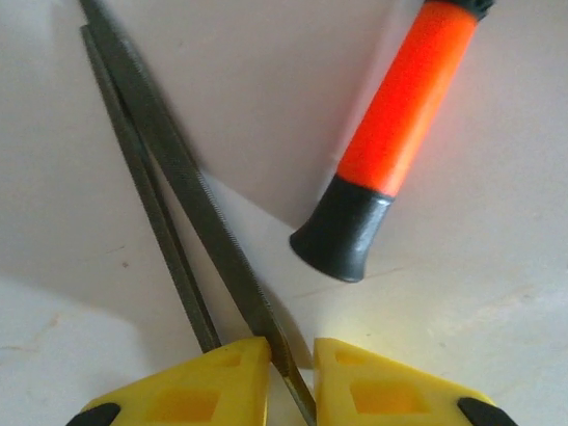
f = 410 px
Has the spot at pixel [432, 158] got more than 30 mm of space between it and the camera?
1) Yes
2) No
1
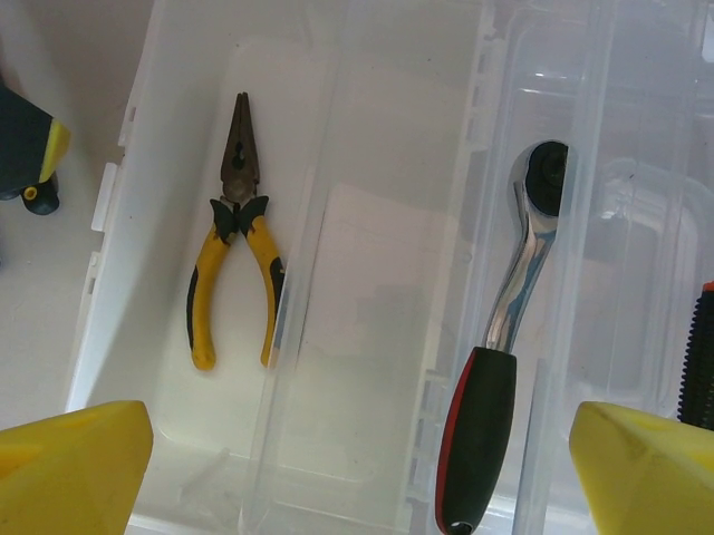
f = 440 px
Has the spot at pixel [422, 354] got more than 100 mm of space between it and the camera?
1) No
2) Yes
2
